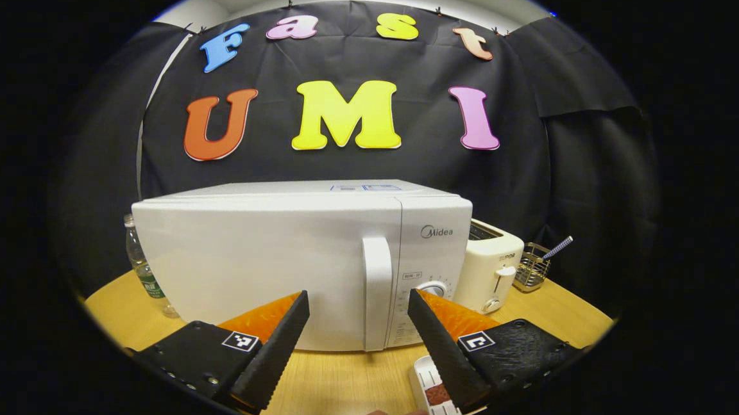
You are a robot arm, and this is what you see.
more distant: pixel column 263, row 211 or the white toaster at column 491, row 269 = The white toaster at column 491, row 269.
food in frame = No.
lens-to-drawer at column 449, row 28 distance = Not in this picture.
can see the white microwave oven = Yes.
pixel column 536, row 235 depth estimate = 601 millimetres.
